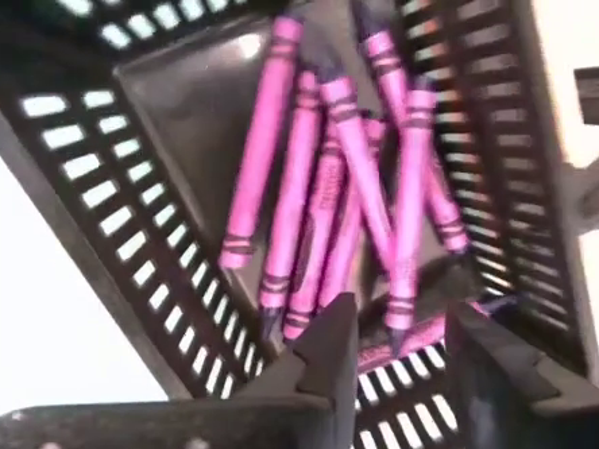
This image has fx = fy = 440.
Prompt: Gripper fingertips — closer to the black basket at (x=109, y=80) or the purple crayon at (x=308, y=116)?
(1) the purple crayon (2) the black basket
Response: 1

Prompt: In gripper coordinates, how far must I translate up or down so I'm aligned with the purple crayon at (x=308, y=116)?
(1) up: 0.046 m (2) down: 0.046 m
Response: 1

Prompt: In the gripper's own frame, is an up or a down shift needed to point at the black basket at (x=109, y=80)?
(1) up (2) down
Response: 1

